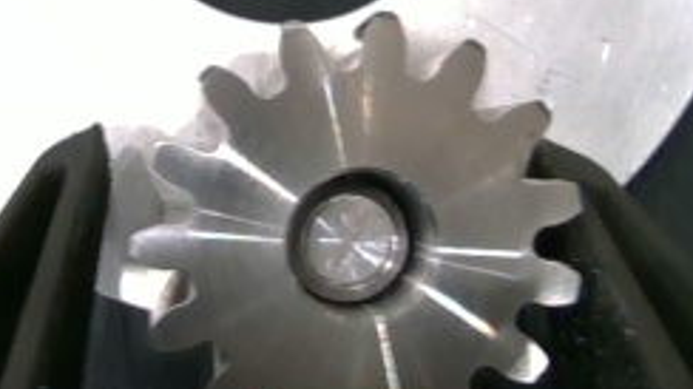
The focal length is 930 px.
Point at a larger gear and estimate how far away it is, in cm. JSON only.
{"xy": [362, 211], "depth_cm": 10.4}
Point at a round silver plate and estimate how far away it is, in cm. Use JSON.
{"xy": [21, 35], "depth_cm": 13.0}
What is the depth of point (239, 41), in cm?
13.0
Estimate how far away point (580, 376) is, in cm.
9.9
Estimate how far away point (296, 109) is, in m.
0.10
